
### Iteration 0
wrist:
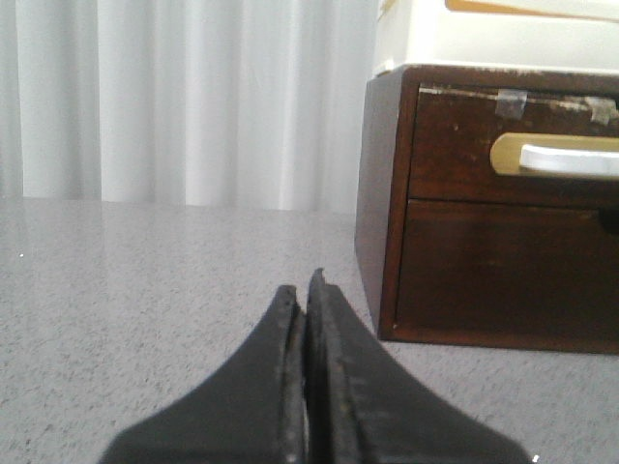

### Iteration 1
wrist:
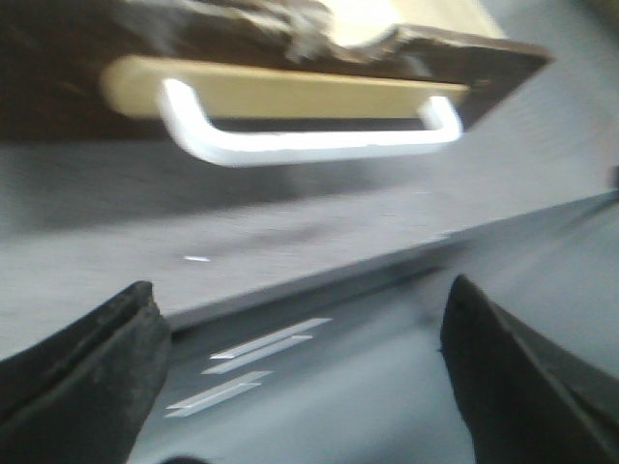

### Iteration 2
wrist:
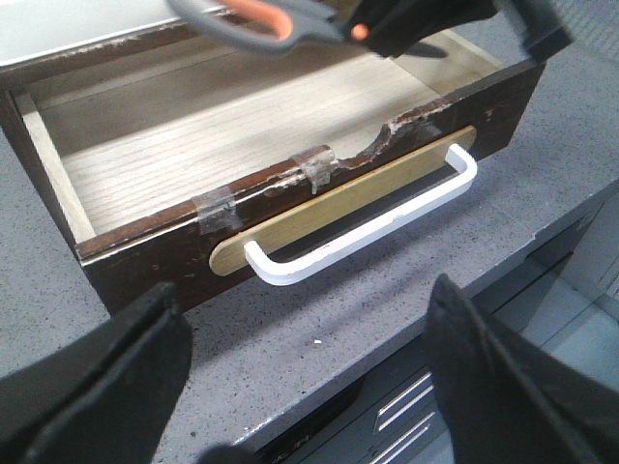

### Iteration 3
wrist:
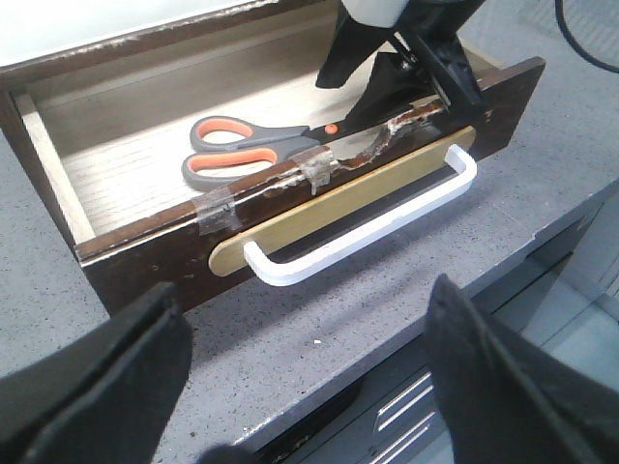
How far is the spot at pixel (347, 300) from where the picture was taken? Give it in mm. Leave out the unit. 410
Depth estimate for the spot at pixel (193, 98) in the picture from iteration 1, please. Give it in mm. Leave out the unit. 185
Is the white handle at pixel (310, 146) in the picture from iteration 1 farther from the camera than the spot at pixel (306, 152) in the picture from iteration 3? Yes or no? no
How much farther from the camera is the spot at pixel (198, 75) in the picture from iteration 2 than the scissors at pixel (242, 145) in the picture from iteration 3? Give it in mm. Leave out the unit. 69
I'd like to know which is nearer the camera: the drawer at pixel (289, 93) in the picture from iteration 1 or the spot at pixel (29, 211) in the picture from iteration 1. drawer at pixel (289, 93) in the picture from iteration 1
